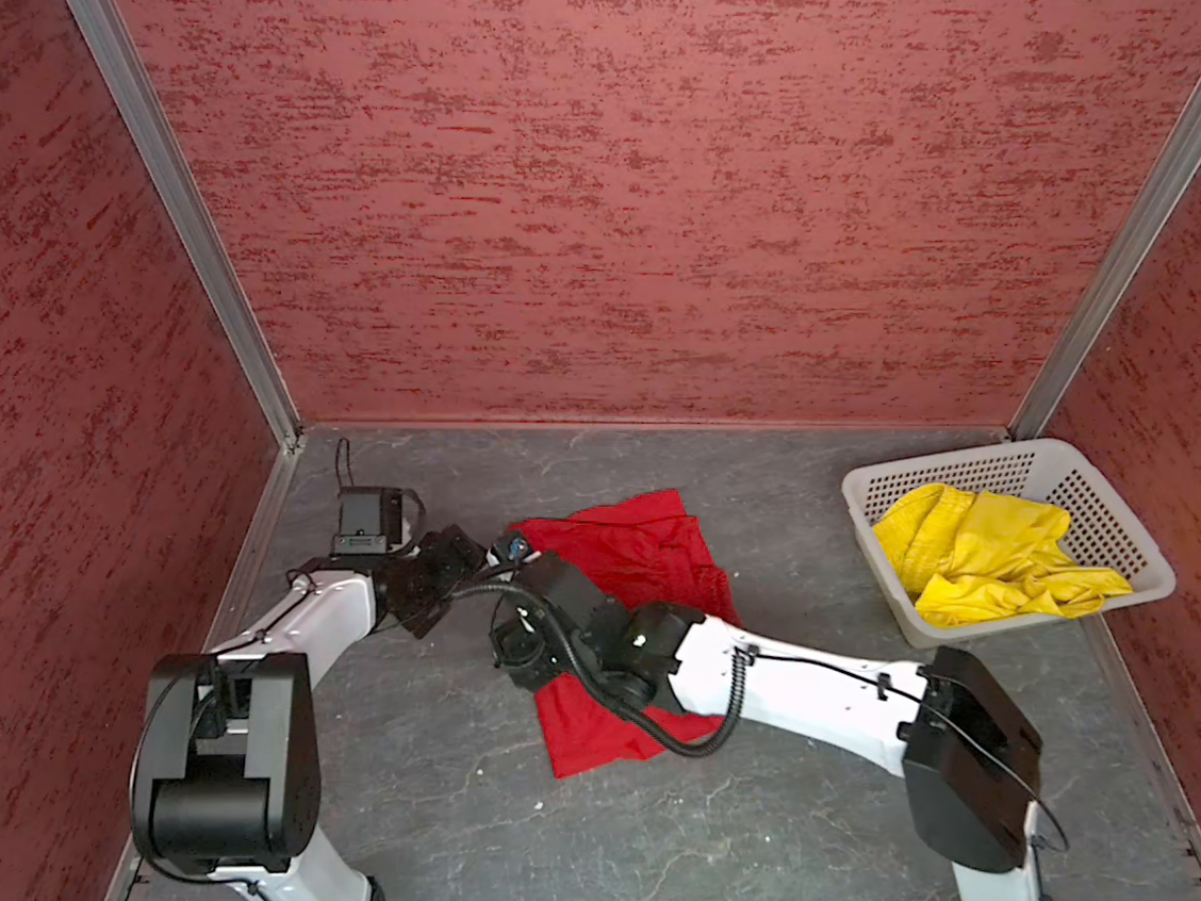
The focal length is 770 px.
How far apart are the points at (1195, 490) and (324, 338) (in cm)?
117.0
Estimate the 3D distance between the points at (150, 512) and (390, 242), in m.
0.448
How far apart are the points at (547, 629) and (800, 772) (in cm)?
42.0
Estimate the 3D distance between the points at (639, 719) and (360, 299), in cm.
77.5
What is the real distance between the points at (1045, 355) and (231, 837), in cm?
120.3
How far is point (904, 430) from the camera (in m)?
1.251
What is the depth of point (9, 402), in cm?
70.4
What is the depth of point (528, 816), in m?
0.856
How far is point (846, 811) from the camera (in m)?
0.867
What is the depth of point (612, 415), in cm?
126.4
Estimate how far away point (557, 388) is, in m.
1.224
